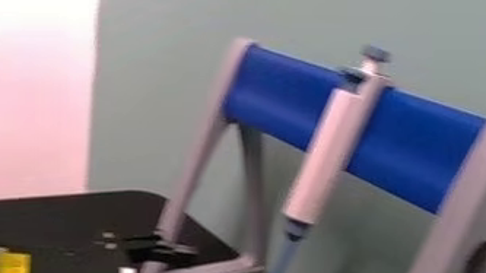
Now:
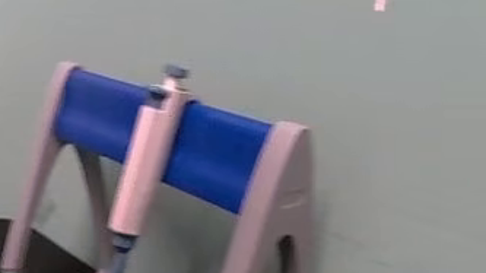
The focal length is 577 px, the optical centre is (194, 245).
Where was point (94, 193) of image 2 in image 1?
[251, 175]
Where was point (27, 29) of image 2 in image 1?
[191, 4]
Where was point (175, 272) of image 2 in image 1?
[327, 264]
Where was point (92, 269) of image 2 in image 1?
[235, 251]
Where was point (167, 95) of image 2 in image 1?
[365, 79]
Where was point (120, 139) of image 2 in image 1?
[300, 122]
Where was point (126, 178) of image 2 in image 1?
[309, 164]
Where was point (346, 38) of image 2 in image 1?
out of view
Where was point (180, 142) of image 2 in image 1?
[370, 130]
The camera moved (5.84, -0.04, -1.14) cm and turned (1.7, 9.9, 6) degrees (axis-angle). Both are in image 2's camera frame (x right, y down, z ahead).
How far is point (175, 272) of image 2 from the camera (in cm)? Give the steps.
Same point in image 1: (327, 264)
Lens distortion: small
Without the rotation = (327, 264) rotated by (-1.7, -9.9, -6) degrees = (227, 272)
Shift in x = 227 − 175 = 52 px
Pixels from centre = 227 − 194 = 33 px
Depth = (focal length × move right − pixels from centre × move ahead) / shift = (577 × 5.84 − 33 × (-1.14)) / 52 = (3369.68 − (-37.62)) / 52 = 3407.3 / 52 = 65.5 cm
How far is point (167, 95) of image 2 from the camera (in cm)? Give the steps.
Same point in image 1: (365, 79)
Lens distortion: small
Without the rotation = (365, 79) rotated by (-1.7, -9.9, -6) degrees = (244, 91)
Shift in x = 244 − 167 = 77 px
Pixels from centre = 244 − 194 = 50 px
Depth = (focal length × move right − pixels from centre × move ahead) / shift = (577 × 5.84 − 50 × (-1.14)) / 77 = (3369.68 − (-57)) / 77 = 3426.68 / 77 = 44.5 cm
